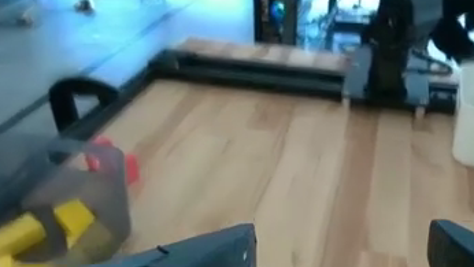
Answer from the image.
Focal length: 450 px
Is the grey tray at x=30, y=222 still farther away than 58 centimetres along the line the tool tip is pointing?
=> Nope
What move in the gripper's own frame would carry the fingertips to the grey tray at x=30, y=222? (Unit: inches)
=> left: 10.4 / down: 5.4 / forward: 10.7
